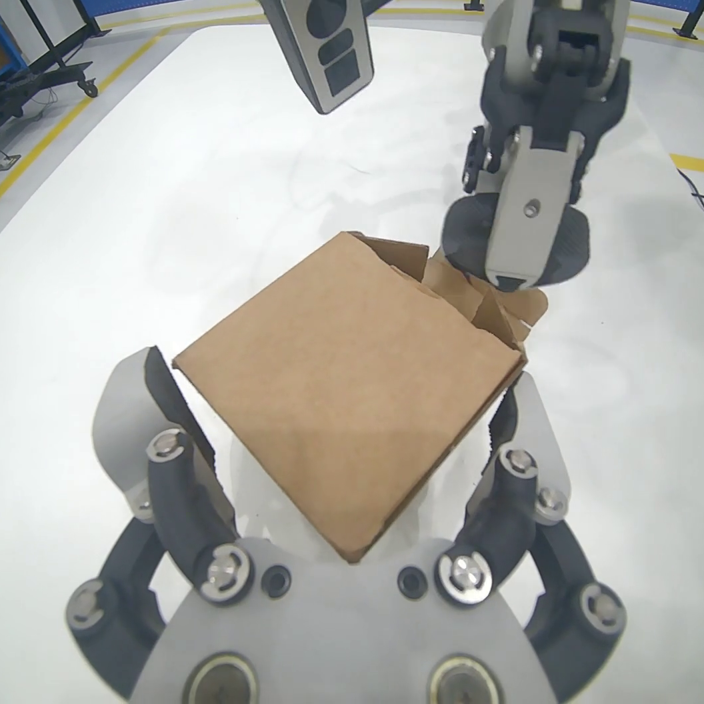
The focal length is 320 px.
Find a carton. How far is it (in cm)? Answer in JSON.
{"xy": [348, 380], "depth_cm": 9.7}
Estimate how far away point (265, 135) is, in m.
0.301
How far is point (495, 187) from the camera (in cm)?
13.8
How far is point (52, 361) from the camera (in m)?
0.193
